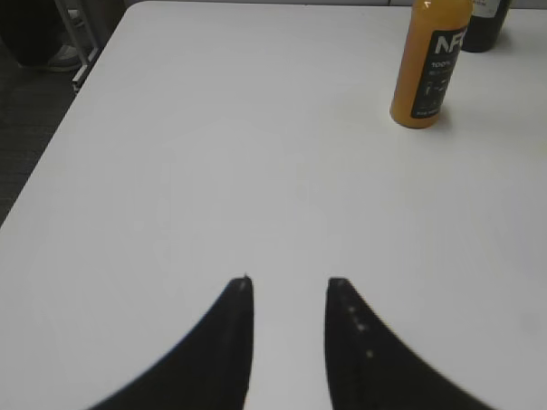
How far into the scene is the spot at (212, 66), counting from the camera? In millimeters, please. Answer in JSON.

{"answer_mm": 603}

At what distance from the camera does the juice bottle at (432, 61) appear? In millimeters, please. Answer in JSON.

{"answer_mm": 435}

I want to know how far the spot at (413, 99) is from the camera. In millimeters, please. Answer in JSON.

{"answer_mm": 473}

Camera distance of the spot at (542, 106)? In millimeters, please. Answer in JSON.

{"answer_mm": 512}

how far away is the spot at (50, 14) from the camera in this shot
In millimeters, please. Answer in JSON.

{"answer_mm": 1936}

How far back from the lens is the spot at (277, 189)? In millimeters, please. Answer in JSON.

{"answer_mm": 452}

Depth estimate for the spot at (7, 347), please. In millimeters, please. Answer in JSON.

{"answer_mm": 362}

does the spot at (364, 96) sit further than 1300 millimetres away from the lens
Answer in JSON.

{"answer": false}

